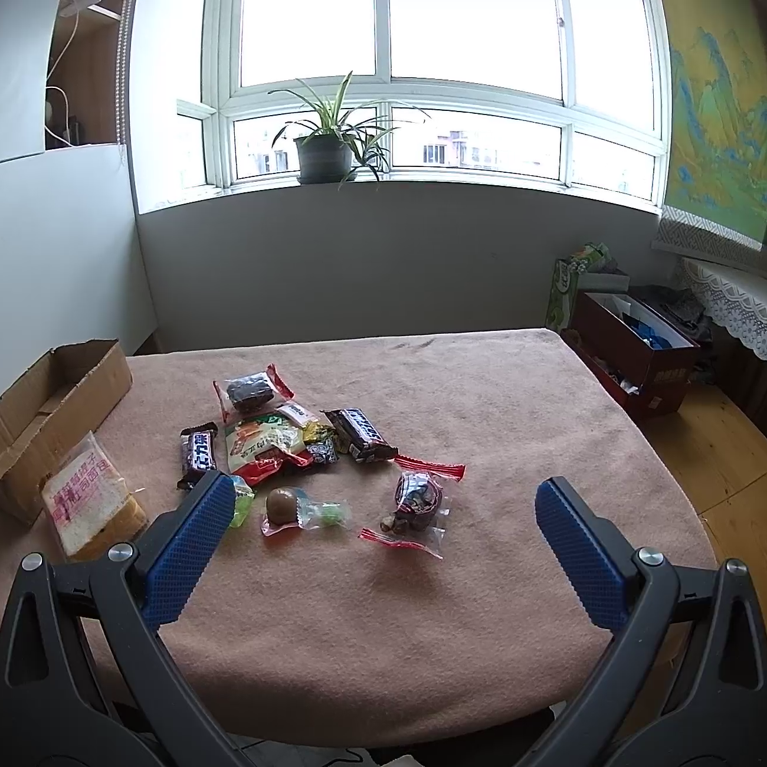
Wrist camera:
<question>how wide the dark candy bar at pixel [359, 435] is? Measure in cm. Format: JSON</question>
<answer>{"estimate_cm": 3.4}</answer>
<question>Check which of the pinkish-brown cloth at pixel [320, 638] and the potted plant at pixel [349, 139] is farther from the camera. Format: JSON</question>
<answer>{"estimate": "potted plant"}</answer>
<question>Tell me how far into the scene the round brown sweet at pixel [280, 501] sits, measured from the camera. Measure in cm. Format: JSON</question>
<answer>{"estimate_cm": 24.6}</answer>
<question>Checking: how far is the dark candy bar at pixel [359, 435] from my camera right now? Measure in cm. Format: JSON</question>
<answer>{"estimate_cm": 29.9}</answer>
